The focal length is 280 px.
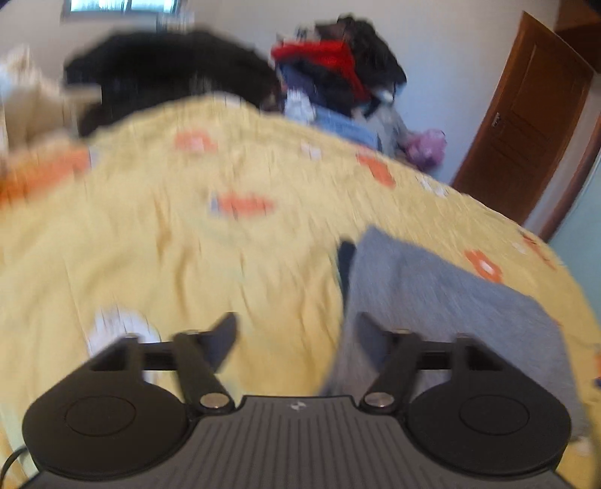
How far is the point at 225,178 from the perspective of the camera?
38.8 centimetres

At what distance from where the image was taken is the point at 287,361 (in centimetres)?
20.9

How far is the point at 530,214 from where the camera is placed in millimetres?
2012

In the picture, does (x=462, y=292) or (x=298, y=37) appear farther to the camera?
(x=298, y=37)

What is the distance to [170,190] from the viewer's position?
32.5 cm

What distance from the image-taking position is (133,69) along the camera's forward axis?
55.7cm

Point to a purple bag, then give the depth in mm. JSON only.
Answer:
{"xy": [428, 147], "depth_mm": 1873}

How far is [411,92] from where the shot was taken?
195.3cm

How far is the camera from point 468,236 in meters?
0.52

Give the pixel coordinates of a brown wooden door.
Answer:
(526, 112)

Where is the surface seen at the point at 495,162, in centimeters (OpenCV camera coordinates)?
(173.5, -77.3, 194.0)

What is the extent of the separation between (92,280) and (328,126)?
0.88 metres

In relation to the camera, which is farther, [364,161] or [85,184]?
[364,161]

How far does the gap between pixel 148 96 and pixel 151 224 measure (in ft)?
1.59

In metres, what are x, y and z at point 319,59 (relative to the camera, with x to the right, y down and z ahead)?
(0.132, -1.165, 1.433)

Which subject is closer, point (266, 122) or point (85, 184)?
point (85, 184)

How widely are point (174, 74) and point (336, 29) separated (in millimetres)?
1458

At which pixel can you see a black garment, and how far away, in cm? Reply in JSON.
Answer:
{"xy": [169, 75], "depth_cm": 60.8}

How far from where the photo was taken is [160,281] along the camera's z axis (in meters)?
0.22

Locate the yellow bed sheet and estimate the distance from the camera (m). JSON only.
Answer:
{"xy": [187, 263], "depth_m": 0.249}

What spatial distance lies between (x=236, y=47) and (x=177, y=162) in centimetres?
57.9

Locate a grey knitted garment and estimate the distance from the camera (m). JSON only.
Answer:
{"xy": [443, 301], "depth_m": 0.320}
